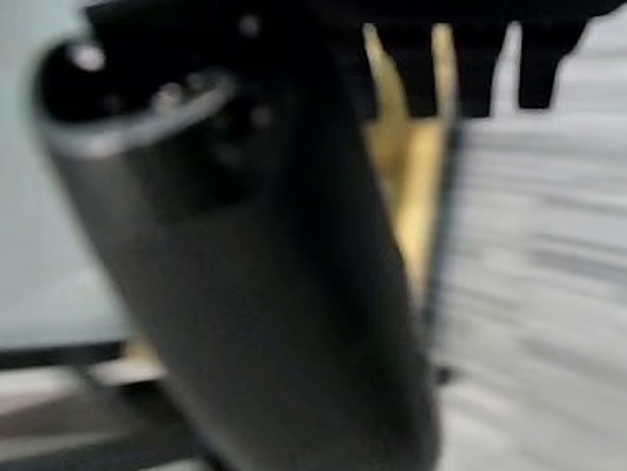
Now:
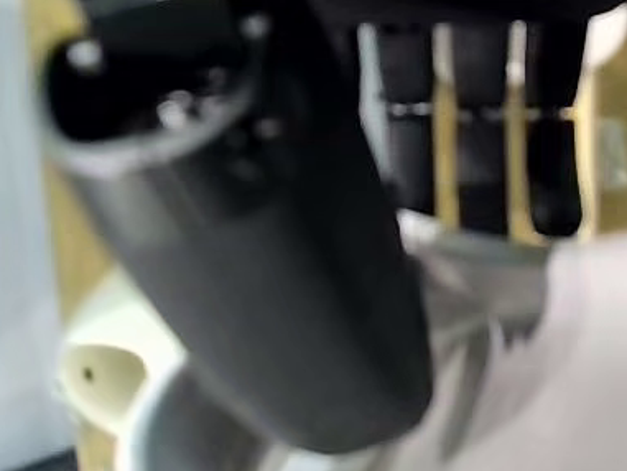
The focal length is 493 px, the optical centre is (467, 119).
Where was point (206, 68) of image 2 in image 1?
on the gripper
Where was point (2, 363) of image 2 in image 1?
out of view
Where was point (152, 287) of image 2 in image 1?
on the gripper
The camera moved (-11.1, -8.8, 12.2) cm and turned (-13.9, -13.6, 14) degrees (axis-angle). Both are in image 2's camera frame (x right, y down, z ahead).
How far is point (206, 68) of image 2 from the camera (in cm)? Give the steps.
Same point in image 1: it moves with the camera, so can't triangulate
Depth ≈ 5.9 cm
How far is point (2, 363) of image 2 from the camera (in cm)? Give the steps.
Same point in image 1: out of view, so can't triangulate
Depth ≈ 43.6 cm
